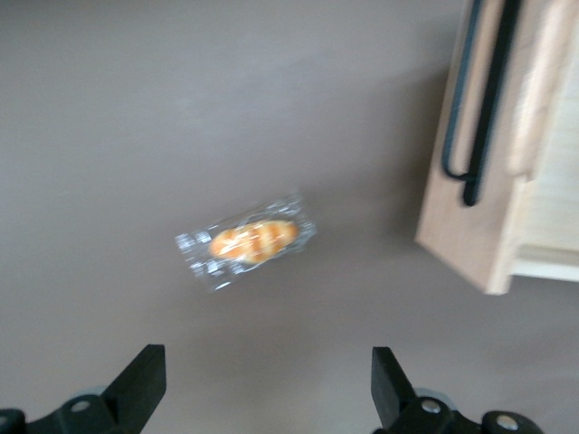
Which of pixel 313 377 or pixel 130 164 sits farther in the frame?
pixel 313 377

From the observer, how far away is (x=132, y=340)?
568 millimetres

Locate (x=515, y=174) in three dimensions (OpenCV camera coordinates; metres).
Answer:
(0.174, -0.037, 0.272)

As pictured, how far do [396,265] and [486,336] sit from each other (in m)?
0.217

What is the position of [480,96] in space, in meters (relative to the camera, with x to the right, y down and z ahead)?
(0.166, -0.111, 0.307)

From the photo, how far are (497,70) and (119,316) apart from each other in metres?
0.589

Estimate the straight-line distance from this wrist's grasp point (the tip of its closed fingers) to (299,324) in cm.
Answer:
43.4

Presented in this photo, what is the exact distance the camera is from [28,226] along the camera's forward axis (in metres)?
0.521

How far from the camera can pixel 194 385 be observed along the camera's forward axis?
0.594 metres

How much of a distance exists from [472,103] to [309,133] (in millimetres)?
245

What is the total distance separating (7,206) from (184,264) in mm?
268

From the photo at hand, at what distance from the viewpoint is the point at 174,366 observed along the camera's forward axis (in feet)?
1.912

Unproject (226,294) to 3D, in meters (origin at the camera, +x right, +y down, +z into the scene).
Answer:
(-0.104, 0.116, 0.560)

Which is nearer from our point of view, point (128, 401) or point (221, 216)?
point (128, 401)

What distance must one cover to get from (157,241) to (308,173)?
25.3 cm

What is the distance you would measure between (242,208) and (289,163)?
0.098 meters

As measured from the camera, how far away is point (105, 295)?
1.804 feet

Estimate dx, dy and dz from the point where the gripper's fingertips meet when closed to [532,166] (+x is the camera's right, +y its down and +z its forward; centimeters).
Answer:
(19.6, -9.4, 10.3)

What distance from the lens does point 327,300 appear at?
575mm

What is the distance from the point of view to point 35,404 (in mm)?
583

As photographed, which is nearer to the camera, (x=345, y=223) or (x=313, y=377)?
(x=345, y=223)

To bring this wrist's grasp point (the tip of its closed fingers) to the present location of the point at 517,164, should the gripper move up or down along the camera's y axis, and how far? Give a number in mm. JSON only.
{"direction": "up", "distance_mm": 97}

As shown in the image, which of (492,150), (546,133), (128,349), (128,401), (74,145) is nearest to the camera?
(128,401)

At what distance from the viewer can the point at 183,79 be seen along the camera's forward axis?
1.614ft

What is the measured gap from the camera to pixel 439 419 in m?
0.095

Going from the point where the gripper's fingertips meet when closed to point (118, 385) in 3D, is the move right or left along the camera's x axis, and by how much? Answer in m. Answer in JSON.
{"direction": "left", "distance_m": 0.045}

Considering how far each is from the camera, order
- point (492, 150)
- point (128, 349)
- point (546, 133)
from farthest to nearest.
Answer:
1. point (128, 349)
2. point (492, 150)
3. point (546, 133)
